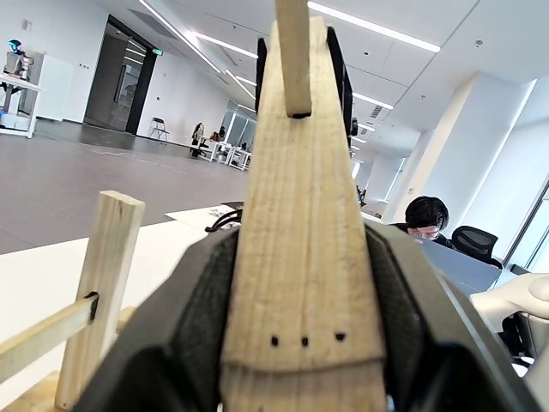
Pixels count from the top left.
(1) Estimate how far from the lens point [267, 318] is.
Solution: The depth is 7.0 centimeters.
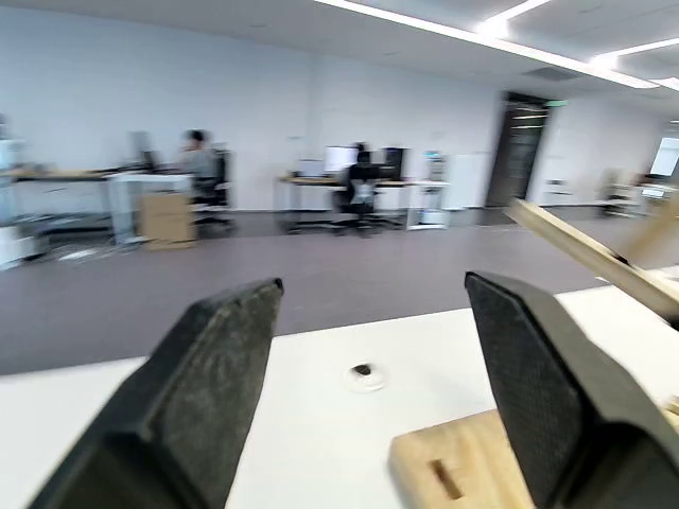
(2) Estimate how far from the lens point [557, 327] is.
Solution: The depth is 6.3 centimeters.
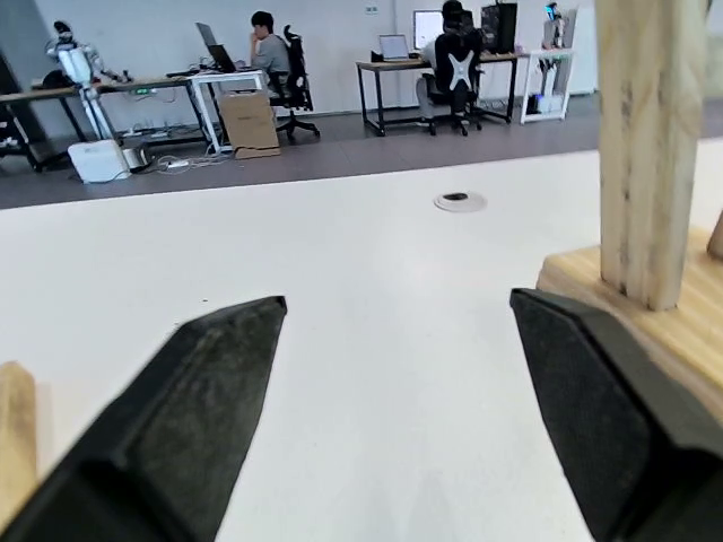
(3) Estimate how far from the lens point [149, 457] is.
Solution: The depth is 4.9 centimeters.
